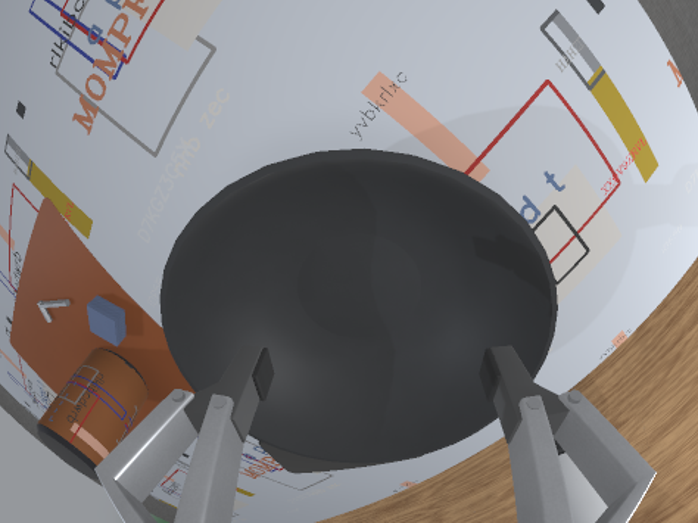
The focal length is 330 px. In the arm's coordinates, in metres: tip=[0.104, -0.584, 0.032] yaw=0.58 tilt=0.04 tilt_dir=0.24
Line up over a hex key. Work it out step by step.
Hex key: at (50, 304)
Spot straight below the gripper: (371, 256)
Gap right in the image ≈ -0.306 m
Gap up in the image ≈ -0.048 m
Image right, in the arm's axes = (cos(yaw), sin(yaw)) = (cos(0.58), sin(0.58)) = (0.836, 0.548)
Image up, in the arm's axes = (-sin(yaw), cos(yaw)) = (-0.548, 0.836)
Move = gap right × image right + gap up × image up = -0.306 × (0.836, 0.548) + (-0.048) × (-0.548, 0.836) = (-0.230, -0.208) m
Target = tip + move = (0.104, -0.584) + (-0.230, -0.208) = (-0.126, -0.792) m
Distance to move = √((-0.230)² + (-0.208)²) = 0.310 m
Lined up before the move (within 0.02 m)? 0.310 ≥ 0.02, so no
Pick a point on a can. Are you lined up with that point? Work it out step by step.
Can: at (93, 411)
Spot straight below the gripper: (371, 256)
Gap right in the image ≈ -0.226 m
Gap up in the image ≈ -0.108 m
Image right, in the arm's axes = (cos(yaw), sin(yaw)) = (cos(0.58), sin(0.58)) = (0.836, 0.548)
Image up, in the arm's axes = (-sin(yaw), cos(yaw)) = (-0.548, 0.836)
Move = gap right × image right + gap up × image up = -0.226 × (0.836, 0.548) + (-0.108) × (-0.548, 0.836) = (-0.130, -0.214) m
Target = tip + move = (0.104, -0.584) + (-0.130, -0.214) = (-0.026, -0.798) m
Distance to move = √((-0.130)² + (-0.214)²) = 0.250 m
Lined up (within 0.02 m)? 0.250 ≥ 0.02, so no
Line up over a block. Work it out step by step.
Block: at (106, 320)
Spot straight below the gripper: (371, 256)
Gap right in the image ≈ -0.209 m
Gap up in the image ≈ -0.049 m
Image right, in the arm's axes = (cos(yaw), sin(yaw)) = (cos(0.58), sin(0.58)) = (0.836, 0.548)
Image up, in the arm's axes = (-sin(yaw), cos(yaw)) = (-0.548, 0.836)
Move = gap right × image right + gap up × image up = -0.209 × (0.836, 0.548) + (-0.049) × (-0.548, 0.836) = (-0.148, -0.155) m
Target = tip + move = (0.104, -0.584) + (-0.148, -0.155) = (-0.044, -0.739) m
Distance to move = √((-0.148)² + (-0.155)²) = 0.214 m
Lined up before the move (within 0.02 m)? 0.214 ≥ 0.02, so no
